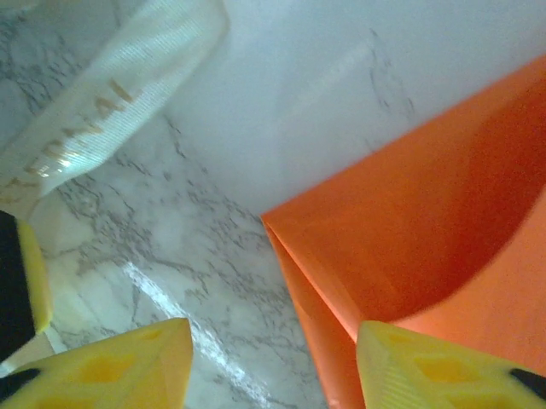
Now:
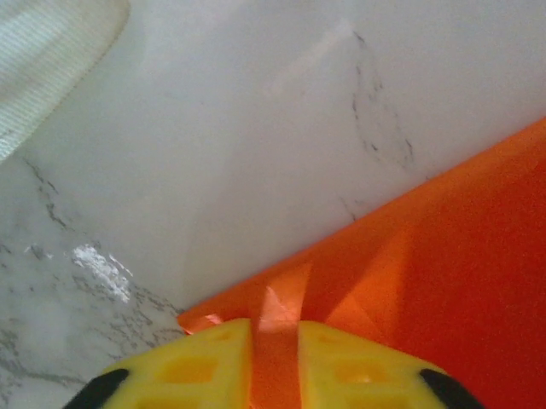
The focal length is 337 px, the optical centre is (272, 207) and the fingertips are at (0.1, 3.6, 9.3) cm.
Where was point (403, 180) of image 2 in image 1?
[406, 126]
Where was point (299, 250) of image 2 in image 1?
[337, 175]
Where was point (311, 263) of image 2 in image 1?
[346, 185]
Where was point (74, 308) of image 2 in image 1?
[188, 214]
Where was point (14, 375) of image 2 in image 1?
[148, 261]
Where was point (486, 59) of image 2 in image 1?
[460, 41]
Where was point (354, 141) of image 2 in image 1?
[372, 100]
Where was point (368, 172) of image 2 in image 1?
[383, 120]
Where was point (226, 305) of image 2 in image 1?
[287, 213]
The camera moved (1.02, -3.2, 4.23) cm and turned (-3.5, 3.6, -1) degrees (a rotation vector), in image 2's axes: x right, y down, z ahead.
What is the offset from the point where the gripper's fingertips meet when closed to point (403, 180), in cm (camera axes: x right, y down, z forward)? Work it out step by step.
Match in image 1: (406, 126)
Lens distortion: small
Without the rotation = (406, 126) rotated by (3.5, -3.6, 1) degrees = (386, 108)
Parallax in y = 108 - 180 = -72 px
Pixels from centre = 108 - 207 = -99 px
Depth = (focal length × move down - pixels from centre × move ahead) / parallax = (337 × (-3.2) - (-99) × 4.23) / (-72) = (-1078.4 - (-418.77)) / (-72) = -659.63 / (-72) = 9.2 cm
Right of the camera = (x - centre x) × depth / focal length = (403 - 272) × 9.2 / 337 = 3.6 cm
Down from the camera = (y - centre y) × depth / focal length = (180 - 207) × 9.2 / 337 = -0.7 cm
From the fingertips = (right, down, depth) - fingertips = (3.6, -0.7, 9.2) - (0.1, 3.6, 9.3) = (3.5, -4.3, -0.1) cm
If I closed now, would that point be between the fingertips? no
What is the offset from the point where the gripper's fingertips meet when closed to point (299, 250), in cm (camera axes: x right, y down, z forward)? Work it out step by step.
Match in image 1: (337, 175)
Lens distortion: small
Without the rotation = (337, 175) rotated by (3.5, -3.6, 1) degrees = (316, 155)
Parallax in y = 155 - 250 = -95 px
Pixels from centre = 155 - 207 = -52 px
Depth = (focal length × move down - pixels from centre × move ahead) / parallax = (337 × (-3.2) - (-52) × 4.23) / (-95) = (-1078.4 - (-219.96)) / (-95) = -858.44 / (-95) = 9.0 cm
Right of the camera = (x - centre x) × depth / focal length = (299 - 272) × 9.0 / 337 = 0.7 cm
Down from the camera = (y - centre y) × depth / focal length = (250 - 207) × 9.0 / 337 = 1.1 cm
From the fingertips = (right, down, depth) - fingertips = (0.7, 1.1, 9.0) - (0.1, 3.6, 9.3) = (0.6, -2.5, -0.3) cm
If I closed now, would that point be between the fingertips? no
